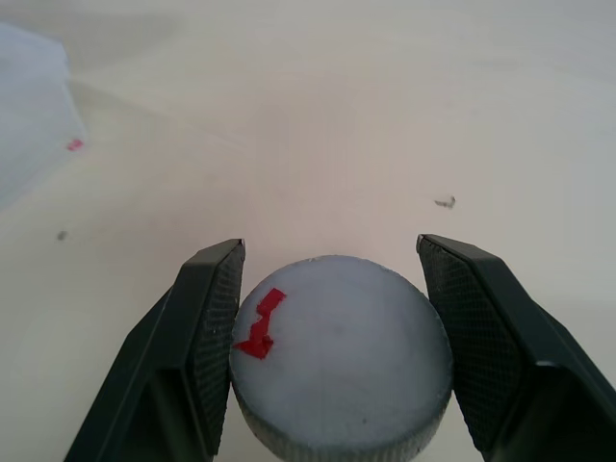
### What's the depth of the lid @ (339,367) in this frame?
A. 15.5 cm B. 7.1 cm
B

### What's the depth of the spot at (410,352) in this frame?
A. 7.4 cm B. 10.5 cm
A

### What's the depth of the spot at (66,160) in this frame?
A. 110.8 cm B. 19.8 cm C. 35.2 cm D. 62.4 cm
B

### What's the depth of the spot at (300,375) in this frame?
A. 13.9 cm B. 7.0 cm
B

### What's the depth of the spot at (416,445) in this frame?
A. 10.6 cm B. 6.6 cm
B

### What's the depth of the spot at (454,389) in this frame?
A. 13.2 cm B. 8.0 cm
B

### Estimate the true distance between the lid @ (339,367) and the spot at (454,389).
A. 5.6 cm B. 1.4 cm C. 11.3 cm D. 2.8 cm
D

### How much distance lies between the spot at (416,445) and the spot at (410,352), point to point?
1.6 cm

